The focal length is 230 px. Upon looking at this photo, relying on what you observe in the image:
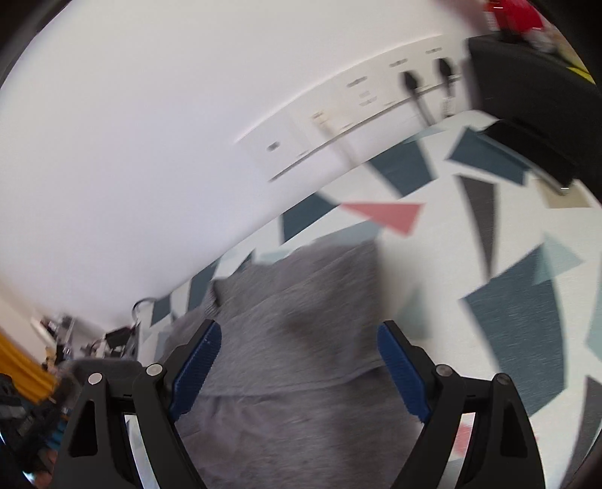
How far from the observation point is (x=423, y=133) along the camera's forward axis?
0.300 metres

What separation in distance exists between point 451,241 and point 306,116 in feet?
0.852

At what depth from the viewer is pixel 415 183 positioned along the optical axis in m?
0.265

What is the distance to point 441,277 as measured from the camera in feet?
0.628

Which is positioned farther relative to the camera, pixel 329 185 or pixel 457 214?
pixel 329 185

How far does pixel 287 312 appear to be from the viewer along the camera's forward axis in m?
0.257

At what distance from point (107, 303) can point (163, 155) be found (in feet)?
1.803

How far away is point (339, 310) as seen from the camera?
0.729 feet

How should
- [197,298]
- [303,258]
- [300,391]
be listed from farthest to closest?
[197,298] > [303,258] > [300,391]

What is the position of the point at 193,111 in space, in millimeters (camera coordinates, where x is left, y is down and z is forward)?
(154, -211, 265)

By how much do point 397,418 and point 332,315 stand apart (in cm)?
12.0

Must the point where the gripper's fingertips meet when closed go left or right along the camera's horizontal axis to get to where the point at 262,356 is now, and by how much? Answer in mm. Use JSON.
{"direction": "left", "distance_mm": 43}

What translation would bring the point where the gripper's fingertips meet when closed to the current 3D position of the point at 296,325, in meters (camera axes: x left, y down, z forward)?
(0.004, 0.040, 0.113)

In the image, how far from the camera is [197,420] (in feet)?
0.837

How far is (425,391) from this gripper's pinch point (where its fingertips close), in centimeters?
8.2

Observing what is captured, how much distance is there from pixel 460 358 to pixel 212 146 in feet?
1.337

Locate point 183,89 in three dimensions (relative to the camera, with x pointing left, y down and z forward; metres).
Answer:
(0.166, -0.238, 0.237)

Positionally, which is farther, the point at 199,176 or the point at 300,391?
the point at 199,176

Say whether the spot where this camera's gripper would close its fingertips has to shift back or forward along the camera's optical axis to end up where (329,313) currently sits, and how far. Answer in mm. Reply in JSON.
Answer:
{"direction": "forward", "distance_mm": 98}

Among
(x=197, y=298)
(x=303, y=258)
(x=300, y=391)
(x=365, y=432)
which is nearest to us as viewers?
(x=365, y=432)

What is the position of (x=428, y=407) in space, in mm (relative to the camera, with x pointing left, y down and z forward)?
(-42, 50, 54)

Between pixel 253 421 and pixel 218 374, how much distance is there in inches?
3.86

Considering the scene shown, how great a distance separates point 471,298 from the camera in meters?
0.162

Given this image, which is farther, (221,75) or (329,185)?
(329,185)

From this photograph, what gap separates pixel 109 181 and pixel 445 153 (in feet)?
1.841

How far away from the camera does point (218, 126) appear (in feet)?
0.953

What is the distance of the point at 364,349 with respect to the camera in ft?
0.585
